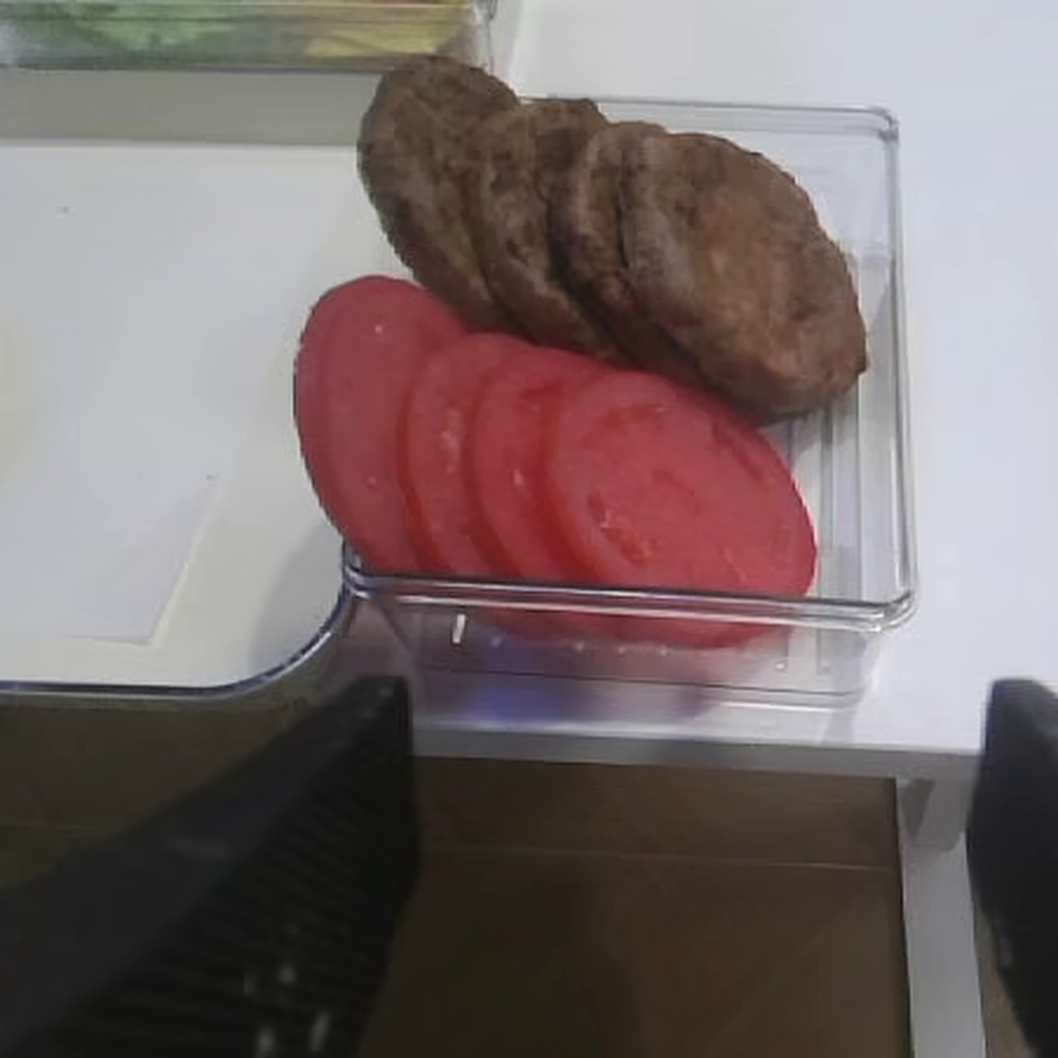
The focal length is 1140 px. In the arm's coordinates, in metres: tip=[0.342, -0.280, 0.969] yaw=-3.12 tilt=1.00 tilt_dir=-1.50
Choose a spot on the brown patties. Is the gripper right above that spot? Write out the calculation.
Brown patties: at (634, 233)
Spot straight below the gripper: (739, 1054)
Gap right in the picture ≈ -0.022 m
Gap up in the picture ≈ 0.190 m
Picture right, in the arm's axes = (cos(yaw), sin(yaw)) = (cos(-3.12), sin(-3.12)) = (-1.000, -0.022)
Picture up, in the arm's axes = (-sin(yaw), cos(yaw)) = (0.022, -1.000)
Move = gap right × picture right + gap up × picture up = -0.022 × (-1.000, -0.022) + 0.190 × (0.022, -1.000) = (0.026, -0.190) m
Target = tip + move = (0.342, -0.280) + (0.026, -0.190) = (0.368, -0.470) m
Length of the move = √(0.026² + (-0.190)²) = 0.192 m
Lined up (within 0.02 m)? 0.192 ≥ 0.02, so no
